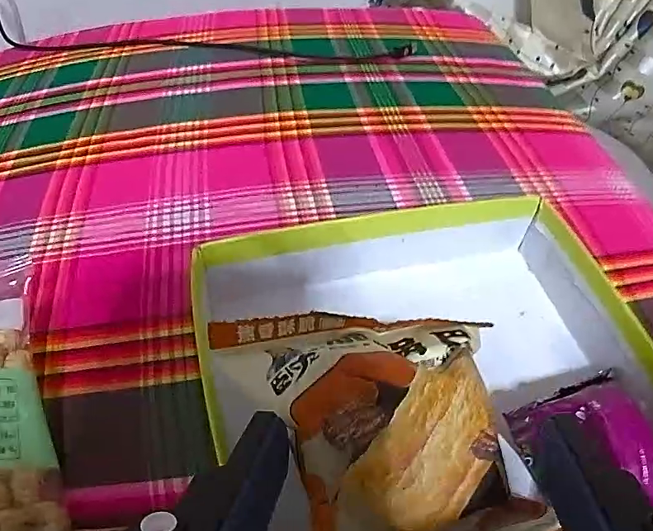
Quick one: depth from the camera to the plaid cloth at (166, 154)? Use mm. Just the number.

270

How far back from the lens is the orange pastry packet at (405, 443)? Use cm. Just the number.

11.0

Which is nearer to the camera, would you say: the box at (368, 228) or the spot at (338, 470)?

spot at (338, 470)

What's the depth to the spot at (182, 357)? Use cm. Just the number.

18.8

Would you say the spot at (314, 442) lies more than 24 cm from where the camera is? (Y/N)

N.

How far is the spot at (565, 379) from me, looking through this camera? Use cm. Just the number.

18.6

